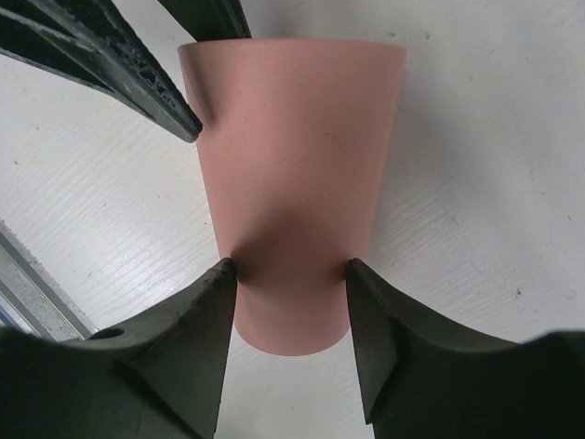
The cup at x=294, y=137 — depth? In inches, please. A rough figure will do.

4 in.

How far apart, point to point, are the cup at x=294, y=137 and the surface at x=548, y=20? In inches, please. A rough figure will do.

6 in.

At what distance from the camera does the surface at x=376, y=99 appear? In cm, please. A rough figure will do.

12 cm.

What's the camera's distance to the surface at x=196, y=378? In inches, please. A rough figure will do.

3 in.

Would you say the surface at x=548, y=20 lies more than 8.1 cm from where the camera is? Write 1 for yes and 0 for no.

1

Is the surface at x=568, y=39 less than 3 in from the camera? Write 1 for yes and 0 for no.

0

